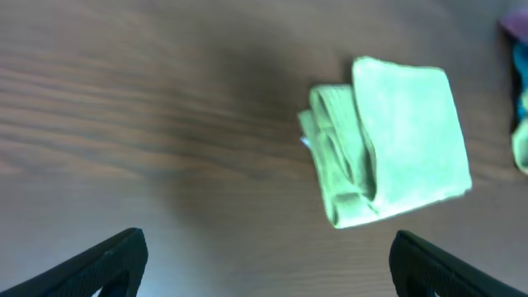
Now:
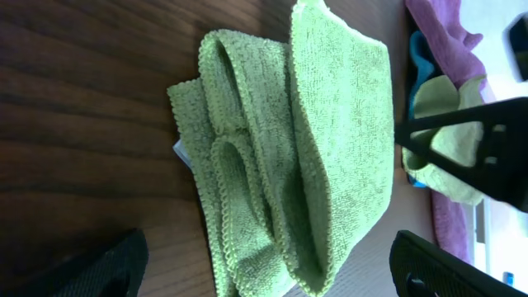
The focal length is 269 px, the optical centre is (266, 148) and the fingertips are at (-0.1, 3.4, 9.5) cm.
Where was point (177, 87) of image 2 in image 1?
[301, 113]
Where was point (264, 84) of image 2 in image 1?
[342, 108]
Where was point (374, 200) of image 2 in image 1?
[438, 173]
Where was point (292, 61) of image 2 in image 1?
[355, 95]
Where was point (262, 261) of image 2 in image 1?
[349, 196]
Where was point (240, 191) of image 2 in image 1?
[333, 158]
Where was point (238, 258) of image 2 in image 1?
[334, 193]
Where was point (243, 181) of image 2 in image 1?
[334, 153]
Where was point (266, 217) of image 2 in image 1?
[348, 171]
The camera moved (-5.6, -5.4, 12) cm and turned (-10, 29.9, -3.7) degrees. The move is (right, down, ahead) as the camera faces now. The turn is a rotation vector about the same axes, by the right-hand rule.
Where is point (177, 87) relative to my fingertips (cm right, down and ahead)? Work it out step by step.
Match in image 1: (301, 113)
Lens distortion: small
Without the rotation = (301, 113) rotated by (10, -29.9, 3.7) degrees = (157, 56)
Parallax in y = 56 - 87 = -31 px
Pixels from centre = 56 - 148 = -92 px
Depth = (focal length * move down - pixels from centre * move ahead) / parallax = (269 * (-5.4) - (-92) * 12) / (-31) = (-1452.6 - (-1104)) / (-31) = -348.6 / (-31) = 11.2 cm
Right of the camera = (x - centre x) * depth / focal length = (177 - 266) * 11.2 / 269 = -3.7 cm
Down from the camera = (y - centre y) * depth / focal length = (87 - 148) * 11.2 / 269 = -2.5 cm
From the fingertips = (right, down, depth) - fingertips = (-3.7, -2.5, 11.2) - (-0.1, 3.4, 9.5) = (-3.6, -5.9, 1.7) cm
Between the fingers? no
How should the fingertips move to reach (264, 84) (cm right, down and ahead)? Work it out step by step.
Match in image 1: (342, 108)
Lens distortion: small
Without the rotation = (342, 108) rotated by (10, -29.9, 3.7) degrees = (202, 58)
Parallax in x = 202 - 264 = -62 px
Pixels from centre = 202 - 266 = -64 px
Depth = (focal length * move right - pixels from centre * move ahead) / parallax = (269 * (-5.6) - (-64) * 12) / (-62) = (-1506.4 - (-768)) / (-62) = -738.4 / (-62) = 11.9 cm
Right of the camera = (x - centre x) * depth / focal length = (264 - 266) * 11.9 / 269 = -0.1 cm
Down from the camera = (y - centre y) * depth / focal length = (84 - 148) * 11.9 / 269 = -2.8 cm
From the fingertips = (right, down, depth) - fingertips = (-0.1, -2.8, 11.9) - (-0.1, 3.4, 9.5) = (0.0, -6.2, 2.4) cm
Between the fingers? no
